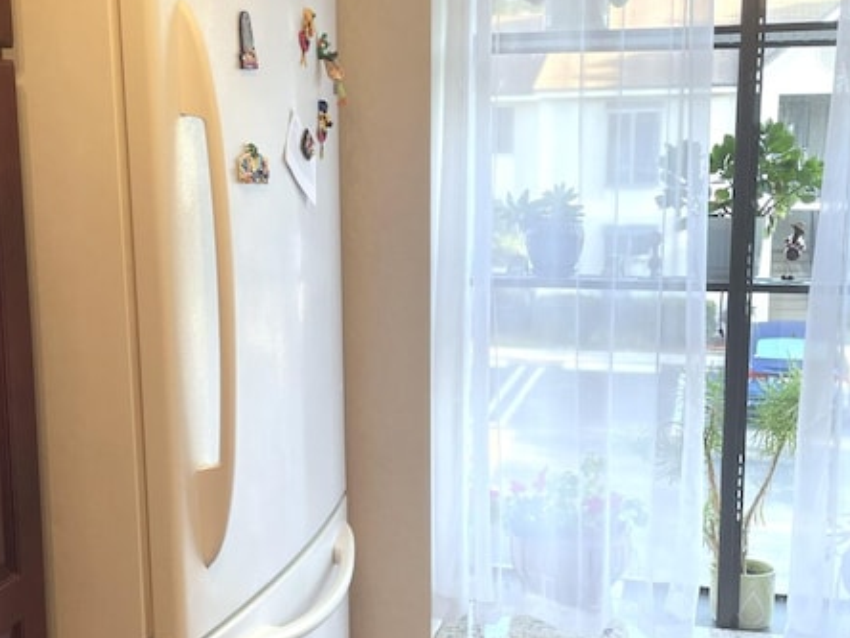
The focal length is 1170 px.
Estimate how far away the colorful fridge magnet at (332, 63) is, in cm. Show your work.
Endpoints: (317, 35), (345, 99)
Physical size ≈ 12.4 cm
Apparent size = √((345 - 317)² + (99 - 35)²) = 70 px
Distance = focal length × physical size / apparent size = 1170 × 12.4 / 70 = 207.3 cm
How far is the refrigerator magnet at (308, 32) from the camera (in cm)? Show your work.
Endpoints: (306, 8), (306, 63)
Physical size ≈ 9.3 cm
Apparent size = 63 - 8 = 55 px
Distance = focal length × physical size / apparent size = 1170 × 9.3 / 55 = 197.8 cm
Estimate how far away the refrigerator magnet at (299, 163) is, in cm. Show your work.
Endpoints: (292, 110), (313, 205)
Physical size ≈ 15.9 cm
Apparent size = √((313 - 292)² + (205 - 110)²) = 97 px
Distance = focal length × physical size / apparent size = 1170 × 15.9 / 97 = 191.8 cm
